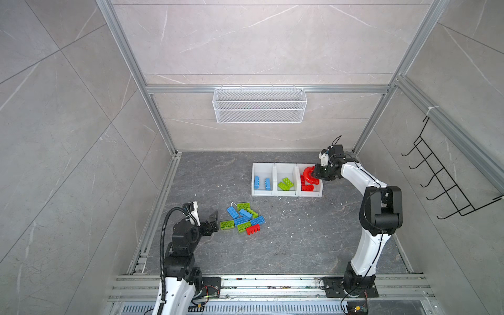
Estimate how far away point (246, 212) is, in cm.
93.4
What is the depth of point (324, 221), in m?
0.94
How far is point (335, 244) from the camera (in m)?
0.87
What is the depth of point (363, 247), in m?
0.61
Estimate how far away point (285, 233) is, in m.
0.90
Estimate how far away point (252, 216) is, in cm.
93.8
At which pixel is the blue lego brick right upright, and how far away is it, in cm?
(257, 179), 105.1 cm
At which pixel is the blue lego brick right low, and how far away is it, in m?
(268, 184), 1.031 m
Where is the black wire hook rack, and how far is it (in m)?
(438, 171), 0.688 m
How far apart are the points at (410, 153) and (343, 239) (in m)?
0.47
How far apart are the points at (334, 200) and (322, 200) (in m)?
0.06
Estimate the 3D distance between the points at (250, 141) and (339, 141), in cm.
57.2
